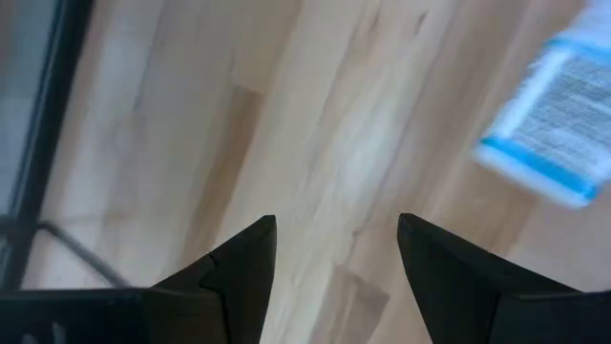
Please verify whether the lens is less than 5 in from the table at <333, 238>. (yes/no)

no

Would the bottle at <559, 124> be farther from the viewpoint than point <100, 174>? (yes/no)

no

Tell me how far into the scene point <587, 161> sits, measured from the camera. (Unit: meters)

roughly 0.120 m

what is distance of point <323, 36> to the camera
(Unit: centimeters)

roughly 20.6 cm

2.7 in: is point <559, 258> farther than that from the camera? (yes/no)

yes

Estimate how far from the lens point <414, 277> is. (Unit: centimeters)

roughly 9.3 cm

